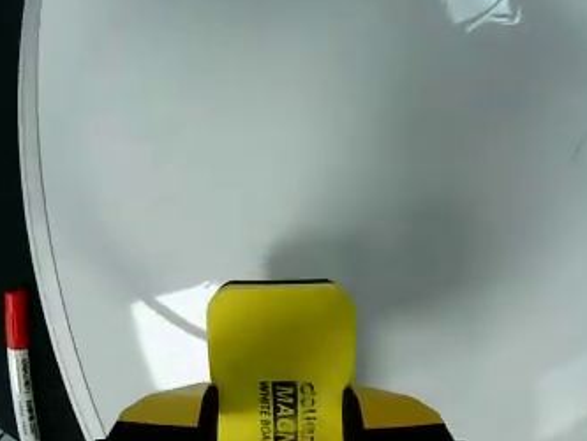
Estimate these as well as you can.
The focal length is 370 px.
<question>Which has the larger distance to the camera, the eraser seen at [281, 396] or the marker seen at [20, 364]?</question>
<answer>The marker</answer>
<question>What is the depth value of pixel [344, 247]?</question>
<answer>~7.2 inches</answer>
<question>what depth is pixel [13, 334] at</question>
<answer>~7.0 inches</answer>
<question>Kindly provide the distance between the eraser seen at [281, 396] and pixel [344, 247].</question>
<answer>~3.7 inches</answer>
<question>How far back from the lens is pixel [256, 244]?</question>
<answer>~7.2 inches</answer>
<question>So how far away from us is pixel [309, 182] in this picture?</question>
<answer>~7.3 inches</answer>
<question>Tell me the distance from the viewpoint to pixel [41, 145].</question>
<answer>~7.4 inches</answer>
